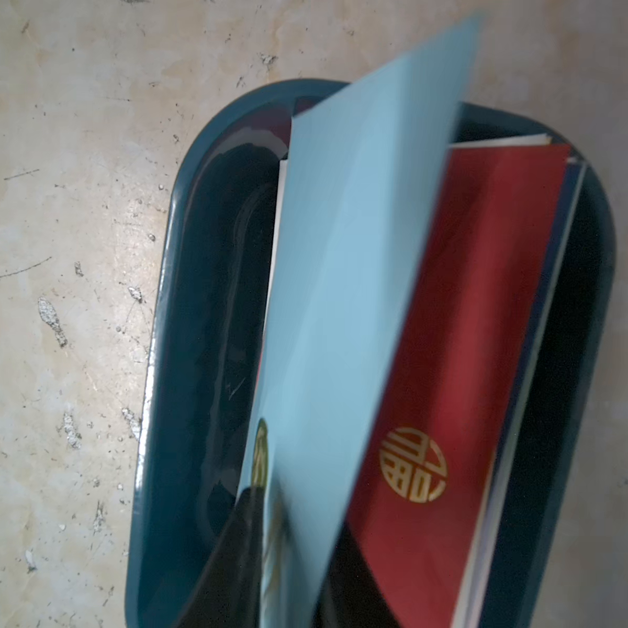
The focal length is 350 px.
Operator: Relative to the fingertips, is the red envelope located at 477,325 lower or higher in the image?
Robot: Higher
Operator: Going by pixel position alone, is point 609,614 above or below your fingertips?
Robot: Below
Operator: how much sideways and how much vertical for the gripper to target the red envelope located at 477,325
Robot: Right: 62 millimeters; up: 34 millimeters
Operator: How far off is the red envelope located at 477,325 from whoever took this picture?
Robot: 110 millimeters
